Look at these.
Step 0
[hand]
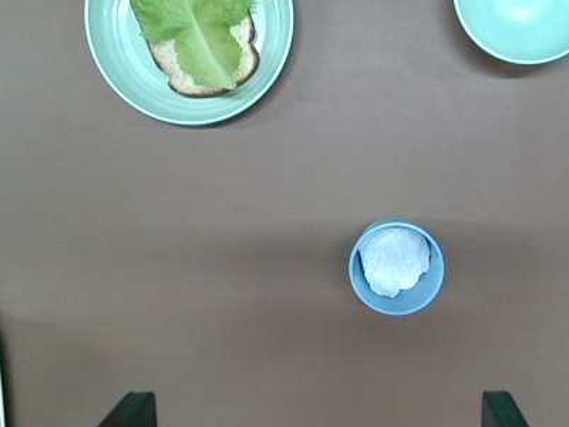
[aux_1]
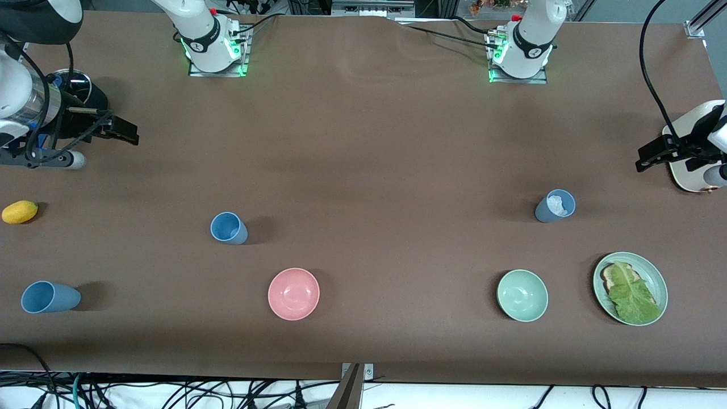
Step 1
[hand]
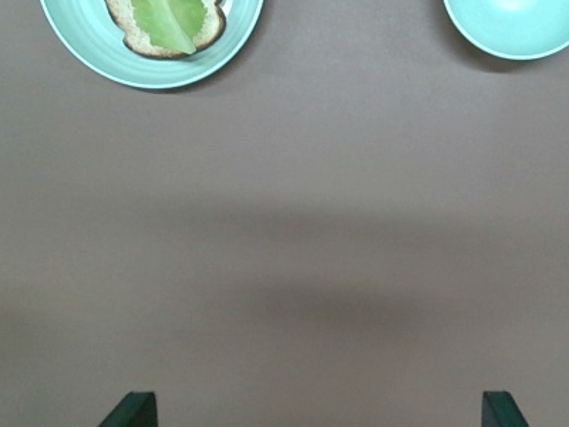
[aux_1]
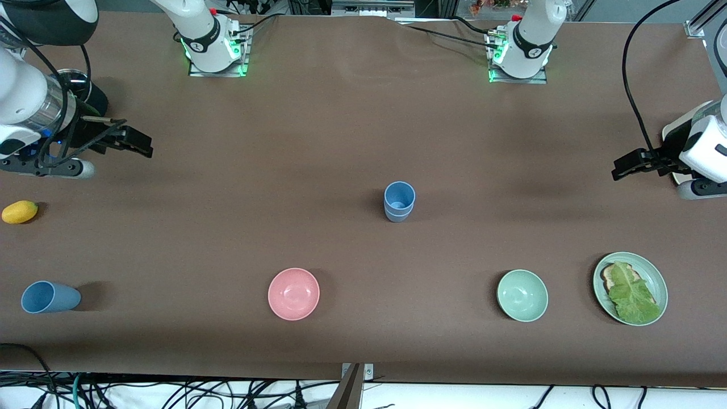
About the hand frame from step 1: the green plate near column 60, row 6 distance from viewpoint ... 50.4cm.
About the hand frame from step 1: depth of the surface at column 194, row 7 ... 47.6cm.
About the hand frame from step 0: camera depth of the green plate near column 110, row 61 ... 55.3cm.
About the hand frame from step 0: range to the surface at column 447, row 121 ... 52.7cm.
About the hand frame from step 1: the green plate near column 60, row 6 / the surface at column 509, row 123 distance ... 41.6cm.
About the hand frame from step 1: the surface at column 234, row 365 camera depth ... 56.6cm.
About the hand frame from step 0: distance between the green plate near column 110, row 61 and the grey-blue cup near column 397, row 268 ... 33.9cm.
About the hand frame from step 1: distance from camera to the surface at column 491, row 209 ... 50.4cm.
